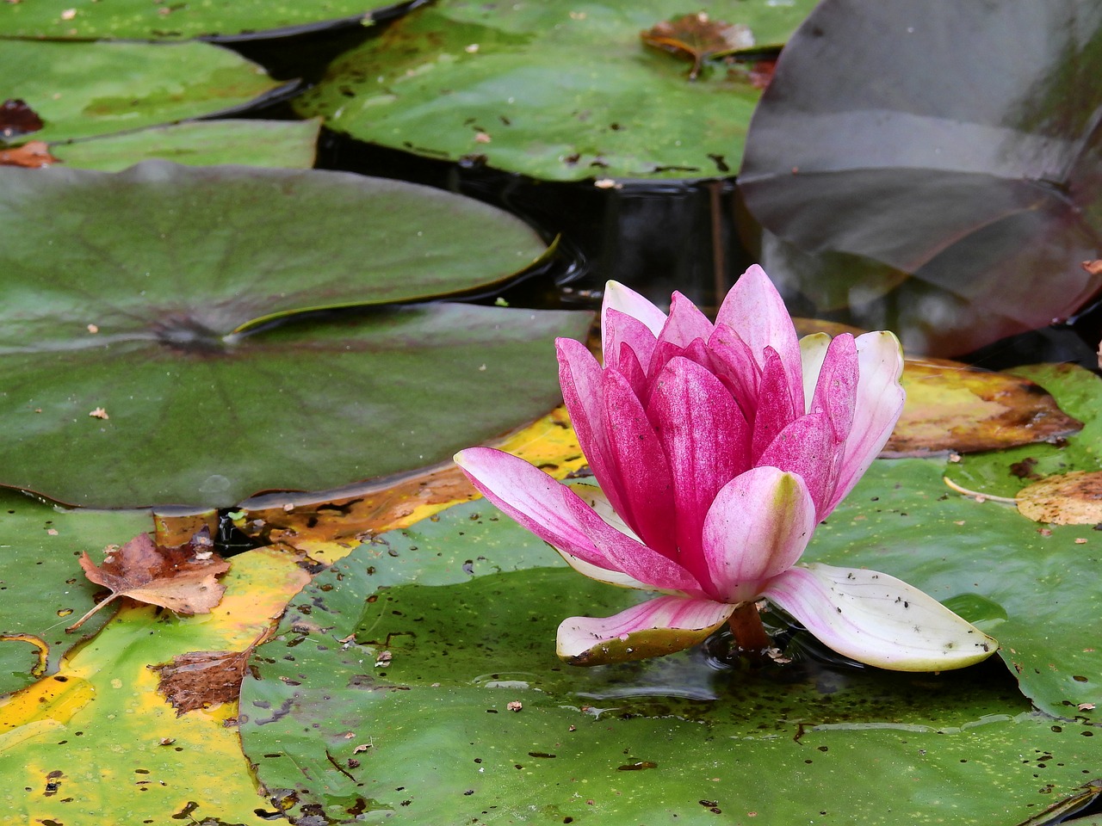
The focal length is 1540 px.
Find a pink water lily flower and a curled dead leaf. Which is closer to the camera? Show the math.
Pink water lily flower: at (724, 483), depth ≈ 35.9 cm
Curled dead leaf: at (158, 575), depth ≈ 43.3 cm
Comparison: 35.9 < 43.3
Closer: pink water lily flower
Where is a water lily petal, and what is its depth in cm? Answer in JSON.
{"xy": [566, 518], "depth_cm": 36.8}
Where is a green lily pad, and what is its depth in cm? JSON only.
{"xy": [200, 144], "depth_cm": 64.7}
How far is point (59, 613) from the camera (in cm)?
42.0
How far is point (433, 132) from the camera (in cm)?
66.0
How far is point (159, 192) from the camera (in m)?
0.58
